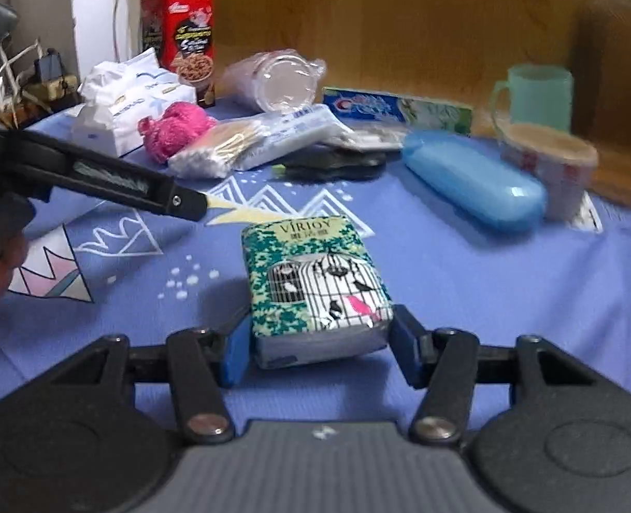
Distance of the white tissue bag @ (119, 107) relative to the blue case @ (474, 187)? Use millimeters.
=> They're about 370mm apart.
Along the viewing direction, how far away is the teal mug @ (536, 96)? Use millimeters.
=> About 349mm.
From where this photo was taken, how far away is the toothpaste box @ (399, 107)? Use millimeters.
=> The camera is 461mm from the toothpaste box @ (399, 107).
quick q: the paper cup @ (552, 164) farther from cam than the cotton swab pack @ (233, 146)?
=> no
